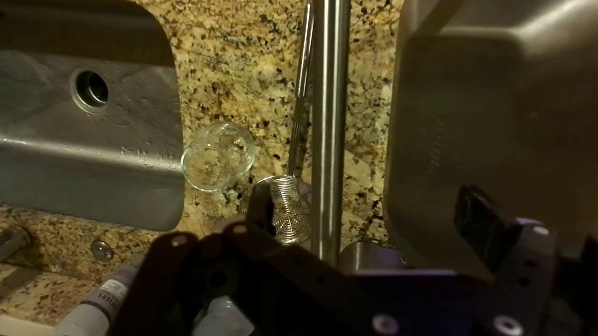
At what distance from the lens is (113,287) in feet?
1.887

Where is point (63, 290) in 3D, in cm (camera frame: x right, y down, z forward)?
(-48.8, 25.0, 70.4)

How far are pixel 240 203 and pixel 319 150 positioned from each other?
399 mm

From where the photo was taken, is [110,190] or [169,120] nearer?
[110,190]

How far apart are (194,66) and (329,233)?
388 mm

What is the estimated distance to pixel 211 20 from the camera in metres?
0.479

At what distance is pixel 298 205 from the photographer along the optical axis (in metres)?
0.553

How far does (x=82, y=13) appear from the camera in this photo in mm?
752

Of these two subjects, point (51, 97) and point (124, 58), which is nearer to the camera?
point (124, 58)

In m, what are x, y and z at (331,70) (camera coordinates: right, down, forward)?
(0.016, -0.052, 0.182)

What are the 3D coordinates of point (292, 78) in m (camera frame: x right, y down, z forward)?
(-0.013, -0.129, 0.486)

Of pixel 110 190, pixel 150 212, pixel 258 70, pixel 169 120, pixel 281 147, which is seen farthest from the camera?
pixel 169 120

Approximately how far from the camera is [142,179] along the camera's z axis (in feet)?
2.611

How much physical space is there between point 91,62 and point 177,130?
10.23 inches

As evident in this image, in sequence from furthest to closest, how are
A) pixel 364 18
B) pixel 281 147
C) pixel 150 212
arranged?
pixel 150 212
pixel 281 147
pixel 364 18

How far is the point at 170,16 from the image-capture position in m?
0.489

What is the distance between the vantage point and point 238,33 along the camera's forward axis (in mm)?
478

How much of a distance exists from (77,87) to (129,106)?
158mm

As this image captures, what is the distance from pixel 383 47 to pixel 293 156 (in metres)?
0.194

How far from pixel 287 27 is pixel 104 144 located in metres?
0.651

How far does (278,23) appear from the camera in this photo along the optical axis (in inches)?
18.21

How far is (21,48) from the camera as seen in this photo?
0.839 m
